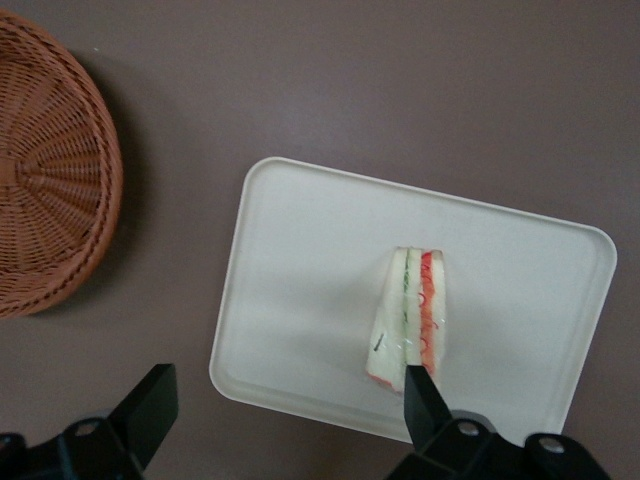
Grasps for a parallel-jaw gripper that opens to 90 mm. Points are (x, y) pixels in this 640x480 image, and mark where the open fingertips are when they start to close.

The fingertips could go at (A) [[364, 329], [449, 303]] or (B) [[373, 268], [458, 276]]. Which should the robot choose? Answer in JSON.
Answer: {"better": "A", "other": "slips"}

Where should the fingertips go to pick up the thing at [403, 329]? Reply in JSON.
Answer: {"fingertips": [[368, 320], [448, 330]]}

